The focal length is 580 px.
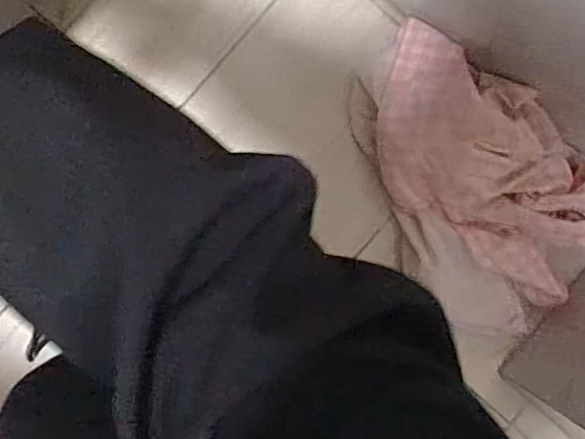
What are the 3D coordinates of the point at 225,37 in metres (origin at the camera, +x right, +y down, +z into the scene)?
(-0.087, -0.236, 0.734)

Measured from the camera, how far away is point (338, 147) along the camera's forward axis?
0.737m

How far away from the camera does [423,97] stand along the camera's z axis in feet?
2.242

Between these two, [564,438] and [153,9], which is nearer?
[153,9]

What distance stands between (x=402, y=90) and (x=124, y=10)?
0.361 metres

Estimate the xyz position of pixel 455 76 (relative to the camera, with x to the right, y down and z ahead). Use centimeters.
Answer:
(18.8, -16.6, 67.1)

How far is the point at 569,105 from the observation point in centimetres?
97.9

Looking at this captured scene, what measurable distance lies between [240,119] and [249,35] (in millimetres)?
109

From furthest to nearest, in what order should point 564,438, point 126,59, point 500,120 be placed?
point 564,438
point 126,59
point 500,120

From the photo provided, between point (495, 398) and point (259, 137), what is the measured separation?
45.7 cm

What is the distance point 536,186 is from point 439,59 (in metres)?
0.188

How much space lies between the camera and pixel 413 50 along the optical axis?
2.330ft

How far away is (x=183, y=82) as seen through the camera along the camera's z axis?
0.728 metres

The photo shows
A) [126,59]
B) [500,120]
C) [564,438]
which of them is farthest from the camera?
[564,438]

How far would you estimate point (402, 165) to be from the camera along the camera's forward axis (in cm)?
69.4

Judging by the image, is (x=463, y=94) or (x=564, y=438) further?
(x=564, y=438)

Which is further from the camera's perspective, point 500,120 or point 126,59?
point 126,59

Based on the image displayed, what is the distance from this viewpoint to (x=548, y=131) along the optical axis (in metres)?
0.677

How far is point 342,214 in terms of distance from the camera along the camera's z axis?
29.75 inches

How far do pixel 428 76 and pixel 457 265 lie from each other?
23.7cm

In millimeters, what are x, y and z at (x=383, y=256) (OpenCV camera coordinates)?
(116, 47, 754)

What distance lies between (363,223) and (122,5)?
1.354 ft

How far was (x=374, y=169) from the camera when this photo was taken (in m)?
0.734
